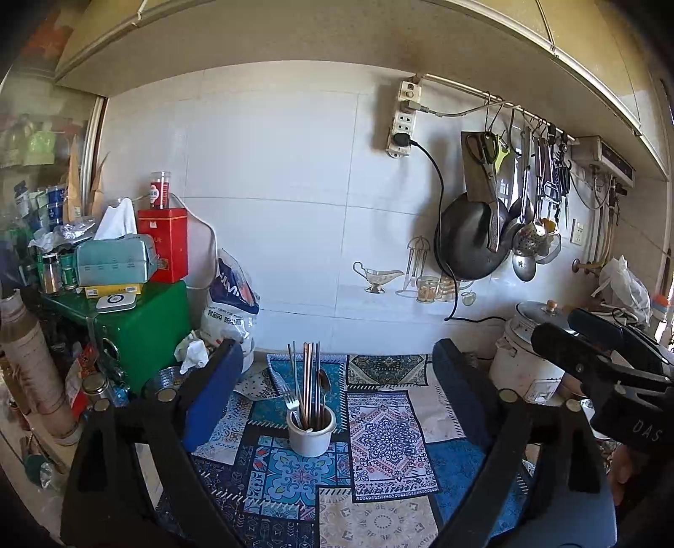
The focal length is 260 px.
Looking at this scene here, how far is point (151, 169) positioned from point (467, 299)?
1.001 meters

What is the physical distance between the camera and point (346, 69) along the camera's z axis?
510 millimetres

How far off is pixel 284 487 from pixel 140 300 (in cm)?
48.4

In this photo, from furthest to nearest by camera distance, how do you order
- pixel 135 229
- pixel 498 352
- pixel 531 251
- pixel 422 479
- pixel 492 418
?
pixel 498 352 > pixel 531 251 > pixel 135 229 > pixel 422 479 > pixel 492 418

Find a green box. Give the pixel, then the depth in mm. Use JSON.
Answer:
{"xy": [143, 332], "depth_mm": 420}

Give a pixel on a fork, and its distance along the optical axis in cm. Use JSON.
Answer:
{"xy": [292, 404], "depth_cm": 44.6}

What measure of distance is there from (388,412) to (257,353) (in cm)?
40.3

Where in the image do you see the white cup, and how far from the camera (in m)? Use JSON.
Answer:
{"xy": [310, 434], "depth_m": 0.394}

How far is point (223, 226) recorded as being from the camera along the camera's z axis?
2.034 ft

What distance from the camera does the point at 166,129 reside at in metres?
0.538

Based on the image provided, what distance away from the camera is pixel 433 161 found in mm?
560

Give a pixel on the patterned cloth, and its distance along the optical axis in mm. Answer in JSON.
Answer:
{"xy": [391, 442], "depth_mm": 476}

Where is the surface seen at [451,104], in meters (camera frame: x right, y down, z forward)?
(0.298, -0.437, 0.527)

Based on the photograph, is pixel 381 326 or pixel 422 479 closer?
pixel 422 479

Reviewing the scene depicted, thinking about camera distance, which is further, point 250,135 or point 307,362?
point 250,135

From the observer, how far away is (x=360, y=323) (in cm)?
69.6

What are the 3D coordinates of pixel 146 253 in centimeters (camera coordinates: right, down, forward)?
(-41.5, -3.8, 45.2)

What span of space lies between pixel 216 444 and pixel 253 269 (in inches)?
17.36

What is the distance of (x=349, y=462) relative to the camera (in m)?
0.418

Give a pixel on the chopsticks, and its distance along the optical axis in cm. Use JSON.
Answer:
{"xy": [310, 379], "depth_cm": 48.2}

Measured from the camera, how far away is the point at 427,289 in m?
0.672

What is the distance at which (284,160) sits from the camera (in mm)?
579
